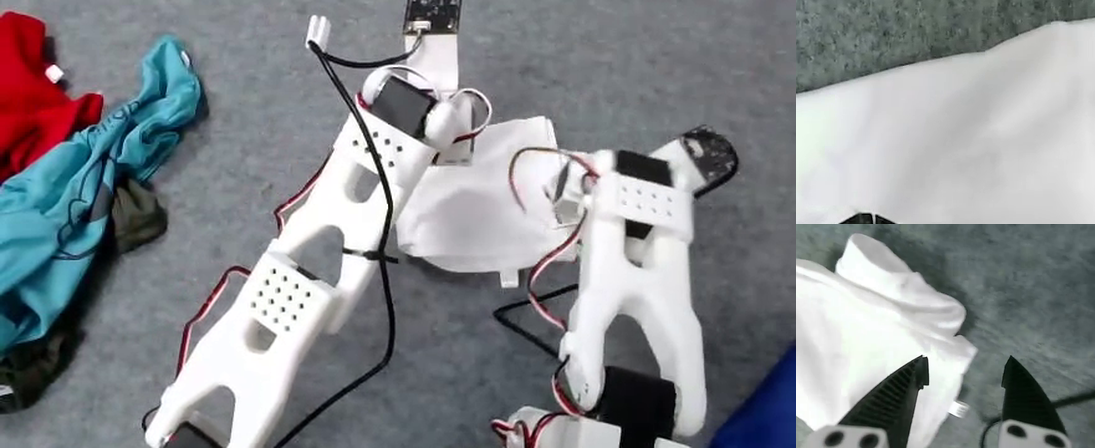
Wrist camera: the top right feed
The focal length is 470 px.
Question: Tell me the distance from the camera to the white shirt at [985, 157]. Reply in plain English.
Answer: The camera is 0.176 m from the white shirt at [985, 157].

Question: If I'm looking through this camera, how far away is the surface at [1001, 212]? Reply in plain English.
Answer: 0.176 m, roughly.

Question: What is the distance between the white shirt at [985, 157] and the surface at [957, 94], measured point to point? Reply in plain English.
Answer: Looks like 0.026 m.

